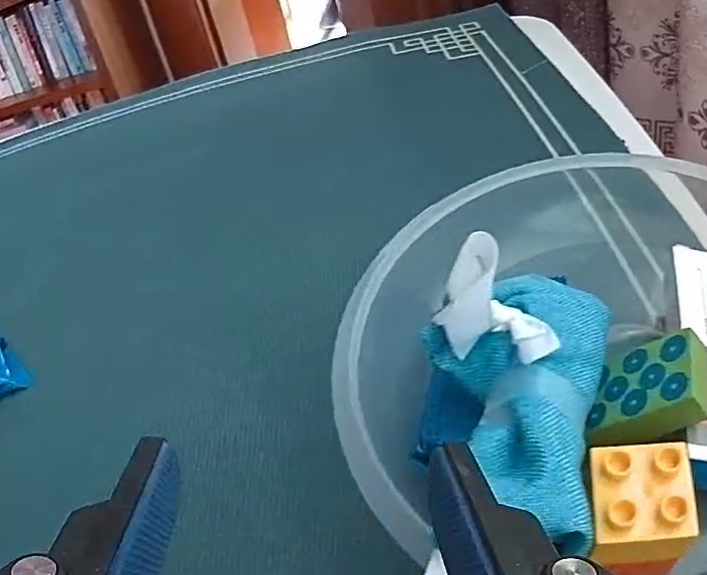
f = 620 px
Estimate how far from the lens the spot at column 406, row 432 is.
Around 21.7 centimeters.
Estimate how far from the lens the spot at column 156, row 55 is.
Around 137.6 centimeters.
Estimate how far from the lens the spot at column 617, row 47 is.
Around 70.0 centimeters.
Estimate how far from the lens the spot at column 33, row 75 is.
Around 128.8 centimeters.
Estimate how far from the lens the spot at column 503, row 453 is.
Around 15.9 centimeters.
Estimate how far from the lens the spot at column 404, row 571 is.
Around 19.5 centimeters.
